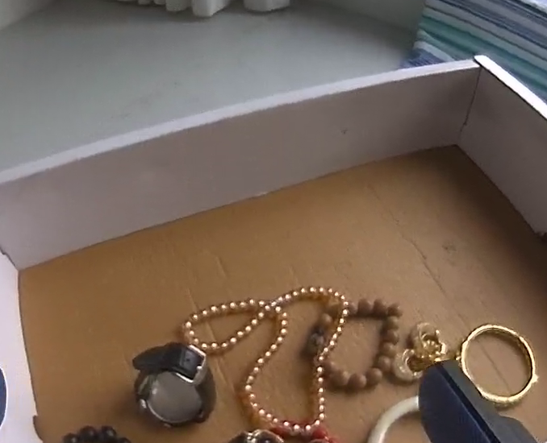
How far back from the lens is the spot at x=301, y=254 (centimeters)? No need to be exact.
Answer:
The spot at x=301, y=254 sits about 40 cm away.
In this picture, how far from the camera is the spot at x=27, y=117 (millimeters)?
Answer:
Roughly 524 mm from the viewpoint.
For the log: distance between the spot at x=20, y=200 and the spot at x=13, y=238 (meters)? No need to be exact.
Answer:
I get 0.04 m.
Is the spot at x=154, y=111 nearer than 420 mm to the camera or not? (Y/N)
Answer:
N.
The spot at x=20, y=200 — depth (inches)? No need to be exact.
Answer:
The spot at x=20, y=200 sits about 13 in away.
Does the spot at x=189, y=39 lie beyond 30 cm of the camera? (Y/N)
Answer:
Y.
